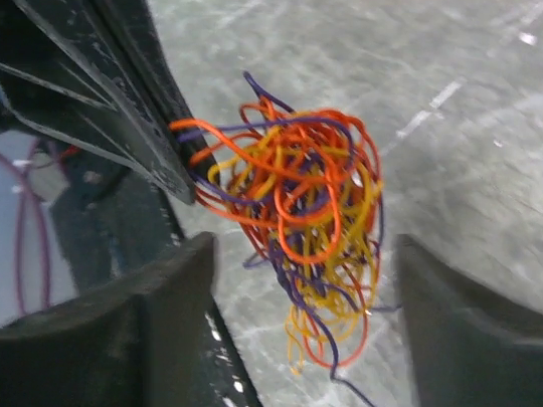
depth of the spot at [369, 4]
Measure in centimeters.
It's roughly 28.5cm from the lens.
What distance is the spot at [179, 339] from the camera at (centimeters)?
Estimated at 11.8cm.
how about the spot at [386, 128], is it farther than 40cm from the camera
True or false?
False
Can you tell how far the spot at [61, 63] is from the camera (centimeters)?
The depth is 15.2cm.
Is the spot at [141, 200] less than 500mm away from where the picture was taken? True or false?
True
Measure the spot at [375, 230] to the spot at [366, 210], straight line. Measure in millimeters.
roughly 111mm
